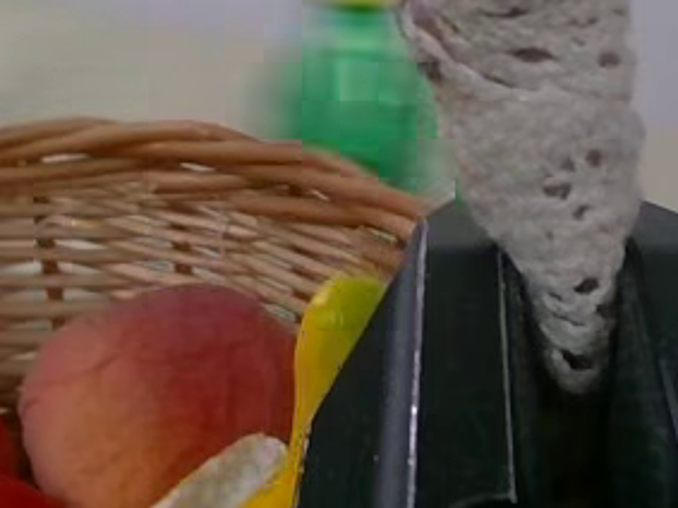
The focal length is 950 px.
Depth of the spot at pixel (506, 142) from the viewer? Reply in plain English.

67 mm or so.

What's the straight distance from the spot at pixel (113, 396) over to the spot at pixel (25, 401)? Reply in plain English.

It comes to 25 mm.

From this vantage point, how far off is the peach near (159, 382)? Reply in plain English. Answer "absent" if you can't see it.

Its depth is about 207 mm.

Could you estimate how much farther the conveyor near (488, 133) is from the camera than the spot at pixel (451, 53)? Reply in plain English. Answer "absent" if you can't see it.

absent

